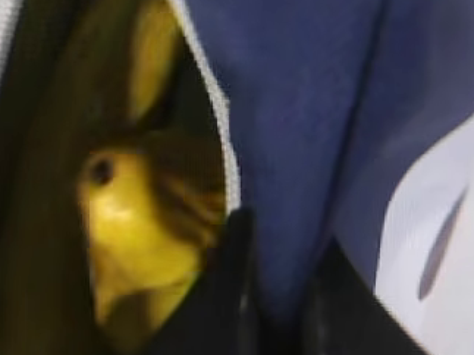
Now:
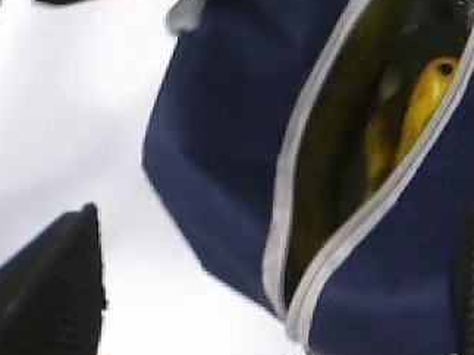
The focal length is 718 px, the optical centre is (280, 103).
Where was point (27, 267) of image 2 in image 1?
on the gripper
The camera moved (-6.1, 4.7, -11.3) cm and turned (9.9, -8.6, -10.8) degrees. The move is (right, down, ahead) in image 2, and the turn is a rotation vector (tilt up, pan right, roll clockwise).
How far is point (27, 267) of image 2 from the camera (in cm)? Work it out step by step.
Match in image 1: it moves with the camera, so can't triangulate
Depth ≈ 9.5 cm
